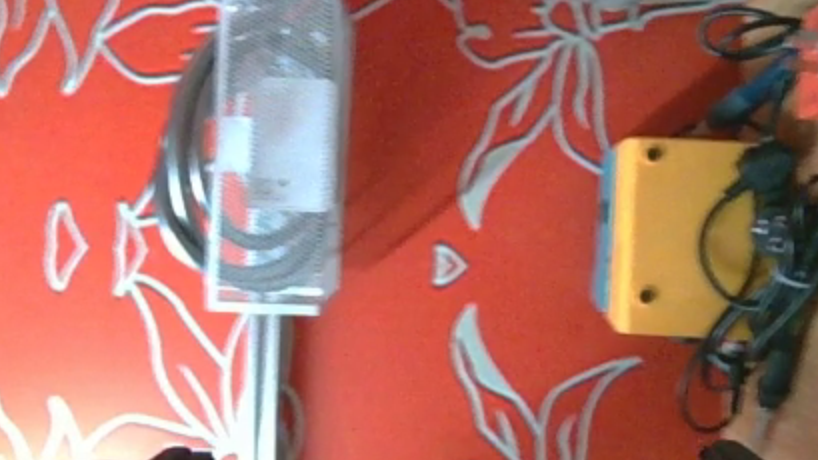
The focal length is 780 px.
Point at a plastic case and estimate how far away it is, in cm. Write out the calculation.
Position in the image: (285, 35)
Edge pixels: (216, 143), (344, 150)
Span in the image = sqrt((344 - 216)^2 + (150 - 143)^2) = 128 px
Real span: about 9.5 cm
Depth = focal length * real span / span in the image = 780 * 9.5 / 128 = 57.9 cm
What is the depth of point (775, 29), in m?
0.623
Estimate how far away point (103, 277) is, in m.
0.727
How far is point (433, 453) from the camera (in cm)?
74.1
